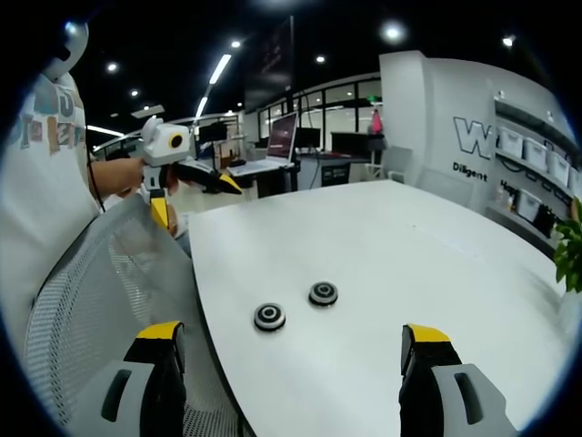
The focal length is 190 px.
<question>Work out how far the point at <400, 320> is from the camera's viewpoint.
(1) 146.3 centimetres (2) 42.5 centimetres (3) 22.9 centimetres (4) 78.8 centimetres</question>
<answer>3</answer>
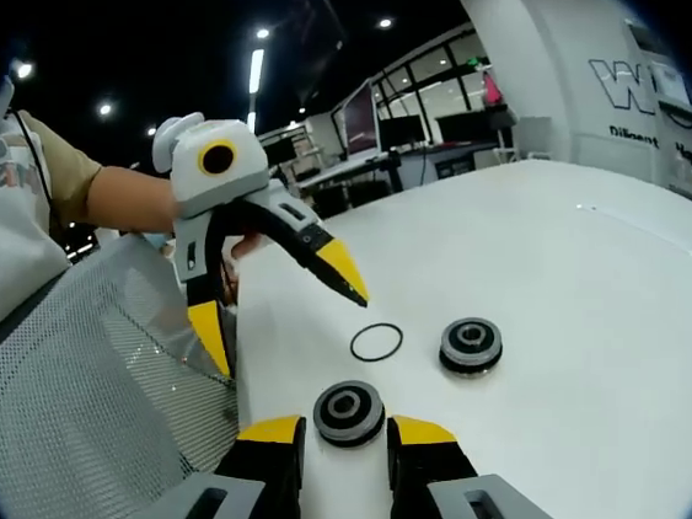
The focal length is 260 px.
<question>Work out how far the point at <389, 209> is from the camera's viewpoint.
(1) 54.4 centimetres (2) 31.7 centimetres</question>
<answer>1</answer>
